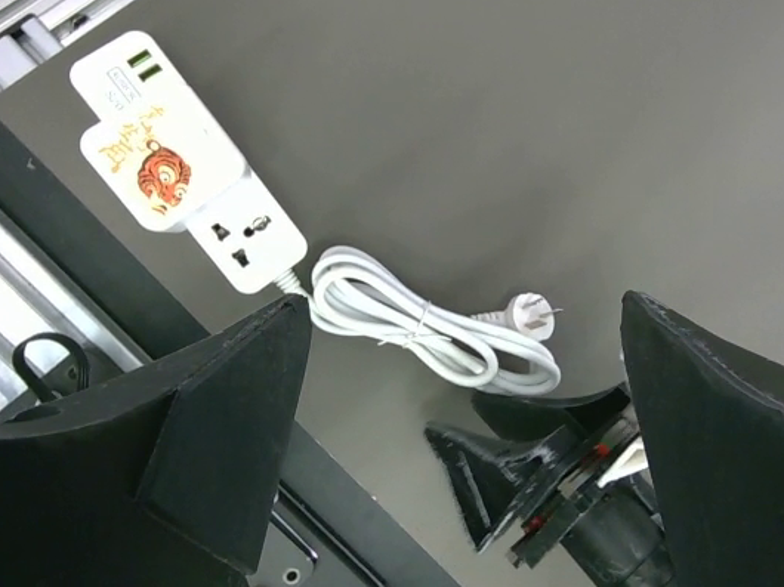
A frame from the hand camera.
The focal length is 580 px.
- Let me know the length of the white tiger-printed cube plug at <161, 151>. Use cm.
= 16.2
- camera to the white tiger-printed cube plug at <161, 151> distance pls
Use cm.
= 27.1
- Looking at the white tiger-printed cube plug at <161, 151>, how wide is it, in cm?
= 5.7
